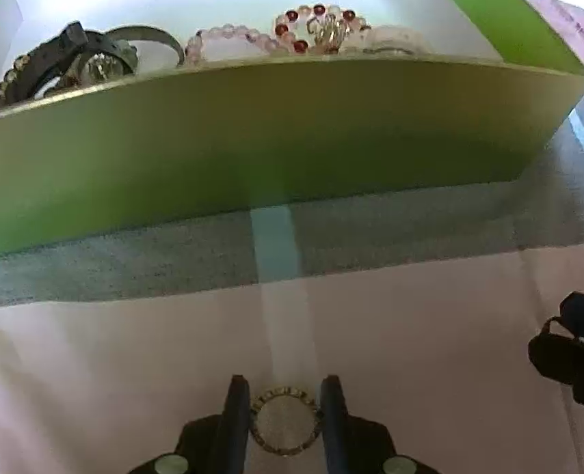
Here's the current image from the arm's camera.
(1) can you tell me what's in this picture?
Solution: a gripper's two dark fingers are on either side of a small beaded-looking ring on a pale surface, with a green box of bracelets and beads behind it.
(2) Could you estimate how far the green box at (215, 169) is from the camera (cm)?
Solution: around 13.9 centimetres
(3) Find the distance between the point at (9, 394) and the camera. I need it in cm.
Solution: around 12.0 centimetres
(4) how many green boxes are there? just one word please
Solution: one
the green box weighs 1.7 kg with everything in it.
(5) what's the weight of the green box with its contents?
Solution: 1.7 kg
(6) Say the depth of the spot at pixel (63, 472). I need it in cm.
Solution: around 10.9 centimetres
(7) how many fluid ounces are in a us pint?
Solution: 16 fluid ounces
